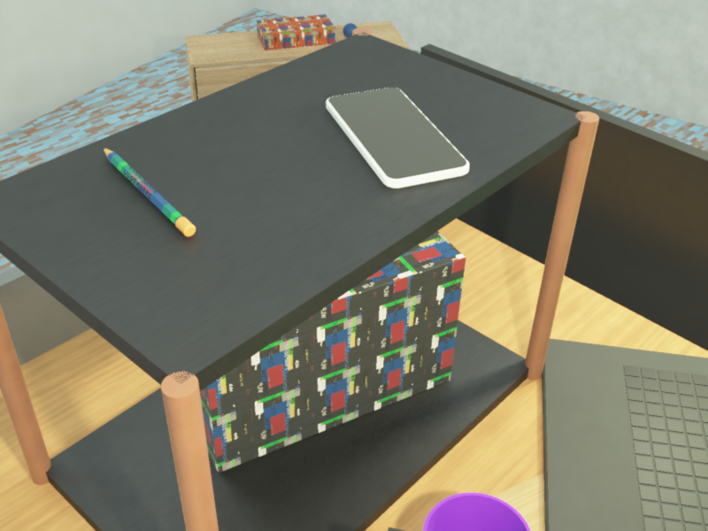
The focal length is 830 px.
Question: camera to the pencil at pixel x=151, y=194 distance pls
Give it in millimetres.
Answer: 628mm

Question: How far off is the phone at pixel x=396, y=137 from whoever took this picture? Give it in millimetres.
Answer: 705mm

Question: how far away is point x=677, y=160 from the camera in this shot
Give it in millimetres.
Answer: 1043mm

